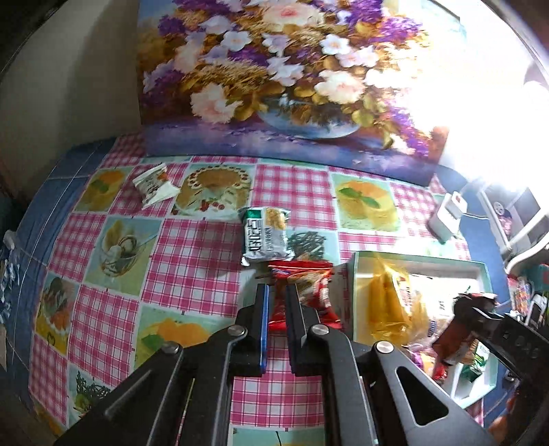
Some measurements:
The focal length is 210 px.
Estimate the depth separation of the white packet seen at x=154, y=183 relative to the yellow bag seen at x=387, y=301.
A) 55.5 centimetres B) 9.5 centimetres C) 17.1 centimetres D) 30.8 centimetres
-> B) 9.5 centimetres
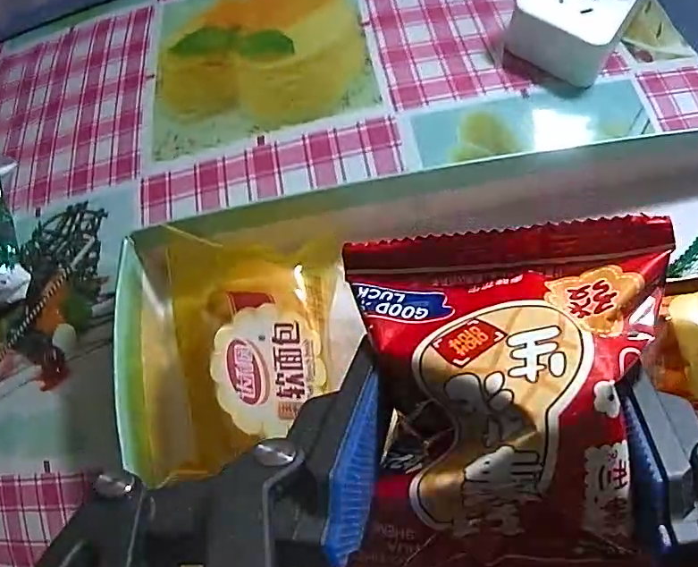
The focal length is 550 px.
Estimate the depth separation of the checked worktop seen at x=74, y=97 relative to point x=576, y=553.
A) 69.8 centimetres B) 35.9 centimetres C) 9.5 centimetres D) 18.5 centimetres
-> D) 18.5 centimetres
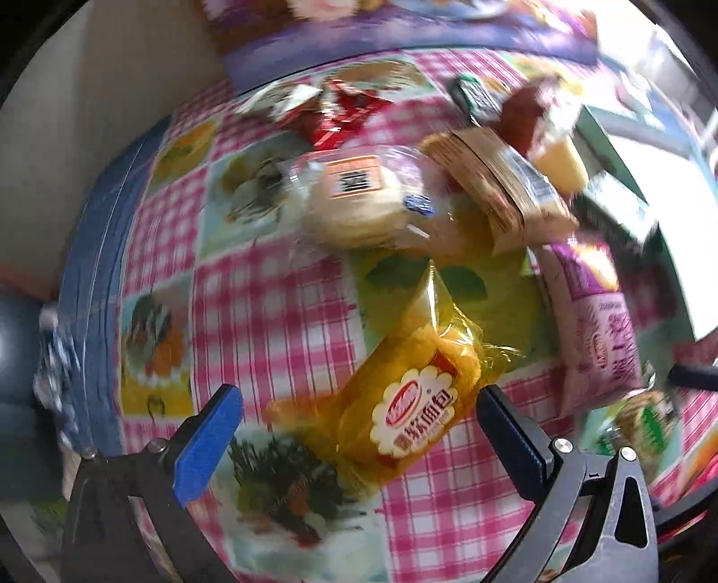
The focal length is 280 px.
Estimate the depth separation of the round bun packet seen at x=359, y=202 relative to the yellow bread packet seen at x=404, y=395. Report lengths in cm.
-> 2.9 centimetres.
